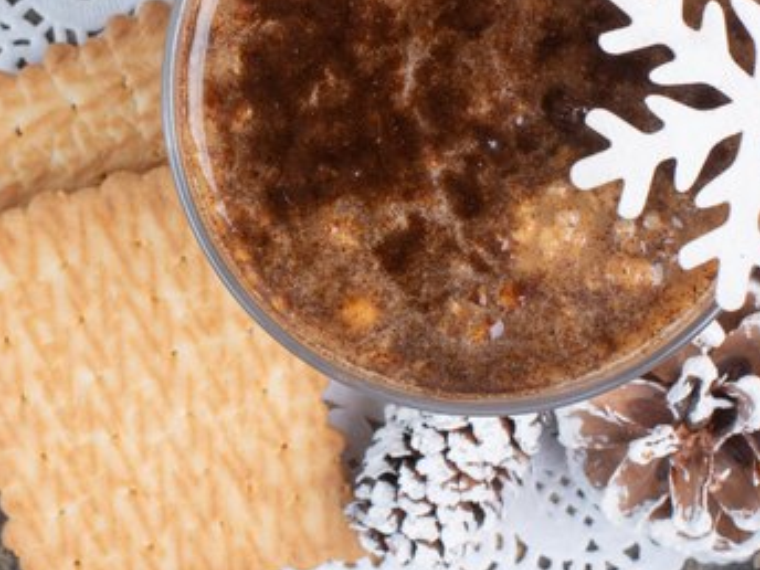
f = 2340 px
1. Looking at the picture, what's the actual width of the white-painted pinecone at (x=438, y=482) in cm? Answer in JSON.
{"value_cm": 3.1}
